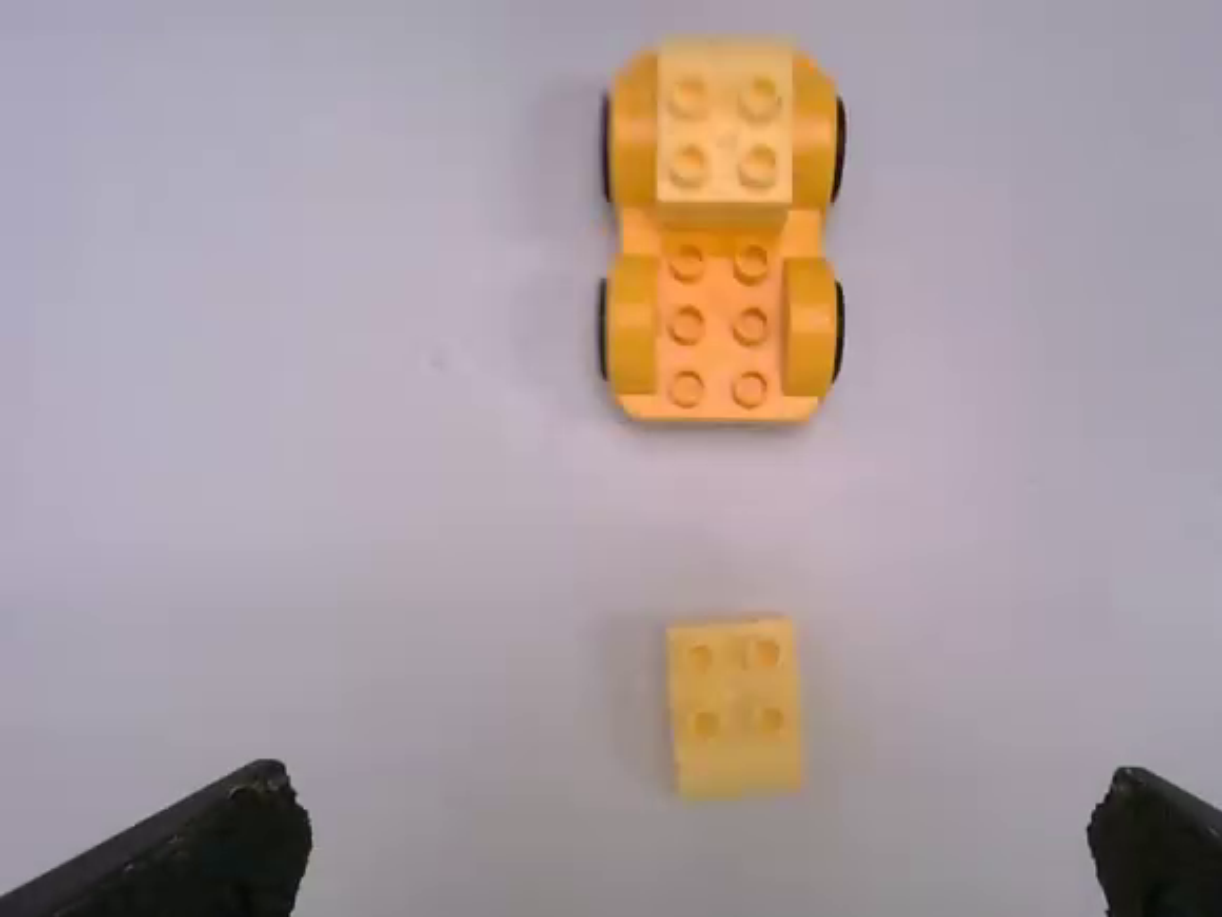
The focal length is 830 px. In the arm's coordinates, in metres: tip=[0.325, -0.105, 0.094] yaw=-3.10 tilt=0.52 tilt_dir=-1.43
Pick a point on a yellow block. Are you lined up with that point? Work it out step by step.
Yellow block: pixel (732, 669)
Spot straight below the gripper: (721, 681)
Gap right in the picture ~ 0.003 m
Gap up in the picture ~ 0.003 m
Picture right, in the arm's axes = (cos(yaw), sin(yaw)) = (cos(-3.10), sin(-3.10)) = (-0.999, -0.042)
Picture up, in the arm's axes = (-sin(yaw), cos(yaw)) = (0.042, -0.999)
Move = gap right * picture right + gap up * picture up = 0.003 * (-0.999, -0.042) + 0.003 * (0.042, -0.999) = (-0.003, -0.003) m
Target = tip + move = (0.325, -0.105) + (-0.003, -0.003) = (0.322, -0.108) m
Length of the move = sqrt((-0.003)**2 + (-0.003)**2) = 0.004 m
Lined up (within 0.02 m)? 0.004 < 0.02, so yes
